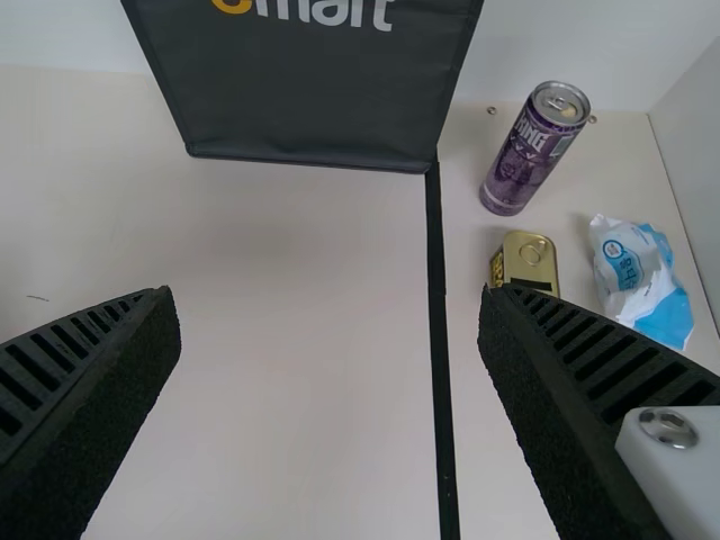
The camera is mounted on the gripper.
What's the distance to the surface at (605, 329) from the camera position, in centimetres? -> 8.7 cm from the camera.
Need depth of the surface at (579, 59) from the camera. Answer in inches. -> 21.3 in or so.
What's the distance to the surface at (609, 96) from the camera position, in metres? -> It's about 0.588 m away.
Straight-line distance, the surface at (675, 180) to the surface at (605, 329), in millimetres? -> They're about 592 mm apart.
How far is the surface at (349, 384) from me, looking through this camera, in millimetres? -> Its depth is about 425 mm.
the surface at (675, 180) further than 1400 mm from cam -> no
